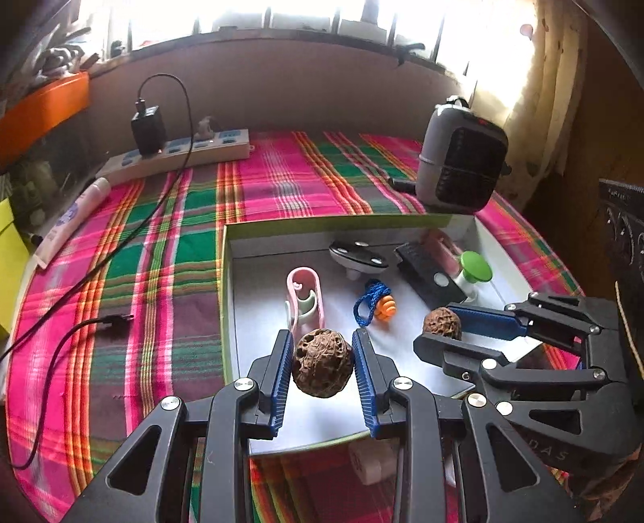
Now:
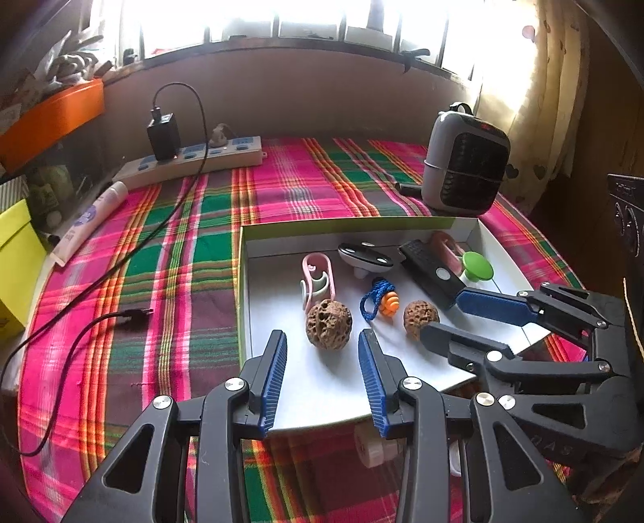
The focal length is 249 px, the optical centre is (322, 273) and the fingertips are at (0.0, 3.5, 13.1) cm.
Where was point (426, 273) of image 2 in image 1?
[423, 279]
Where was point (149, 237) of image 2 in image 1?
[131, 236]
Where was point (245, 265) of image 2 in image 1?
[229, 266]
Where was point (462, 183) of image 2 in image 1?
[458, 179]
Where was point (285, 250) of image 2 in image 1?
[272, 250]
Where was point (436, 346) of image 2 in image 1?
[430, 356]
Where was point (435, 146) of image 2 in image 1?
[431, 140]
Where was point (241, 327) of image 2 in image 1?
[225, 335]
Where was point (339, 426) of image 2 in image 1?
[334, 444]
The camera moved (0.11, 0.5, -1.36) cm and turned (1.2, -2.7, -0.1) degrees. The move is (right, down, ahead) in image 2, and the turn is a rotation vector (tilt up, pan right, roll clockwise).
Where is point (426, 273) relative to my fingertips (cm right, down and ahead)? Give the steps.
Same point in image 1: (423, 279)
Lens distortion: too large to triangulate
Estimated depth: about 18.4 cm
Right of the camera: about 8.2 cm
Down from the camera: about 0.0 cm
From the fingertips = (right, down, depth) - fingertips = (8.2, 0.0, 18.4) - (0.0, 3.5, 13.1) = (8.2, -3.5, 5.3) cm
Between the fingers? no
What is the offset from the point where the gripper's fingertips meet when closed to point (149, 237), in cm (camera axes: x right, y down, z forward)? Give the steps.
Same point in image 1: (131, 236)
Lens distortion: too large to triangulate
Estimated depth: about 21.6 cm
Right of the camera: about -18.3 cm
Down from the camera: about -3.8 cm
From the fingertips = (right, down, depth) - fingertips = (-18.3, -3.8, 21.6) - (0.0, 3.5, 13.1) = (-18.3, -7.3, 8.5) cm
Between the fingers? no
